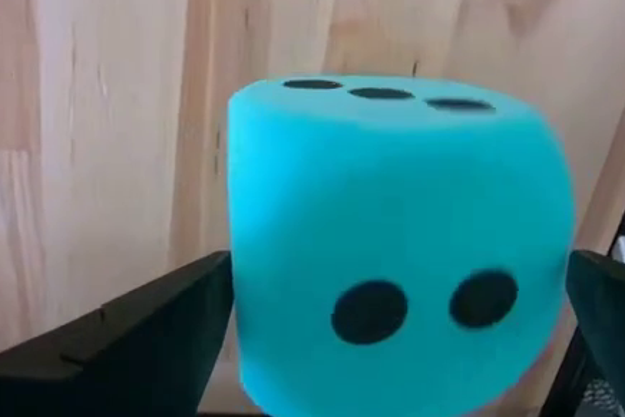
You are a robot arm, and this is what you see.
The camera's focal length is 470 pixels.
Prompt: how should u move the fingers to reach the teal die at pixel [394, 227] (side, height, depth)
Response: Looks like 0.4 centimetres to the left, 1.7 centimetres up and 1.5 centimetres back.

